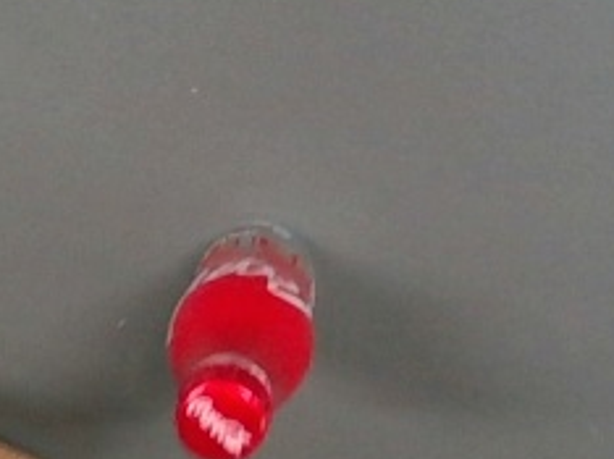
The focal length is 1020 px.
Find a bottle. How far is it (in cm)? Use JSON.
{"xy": [240, 331], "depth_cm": 35.2}
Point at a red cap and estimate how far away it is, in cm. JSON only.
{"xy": [224, 413], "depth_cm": 30.9}
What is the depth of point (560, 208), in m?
0.475
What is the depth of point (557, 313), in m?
0.486
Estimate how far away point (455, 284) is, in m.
0.483
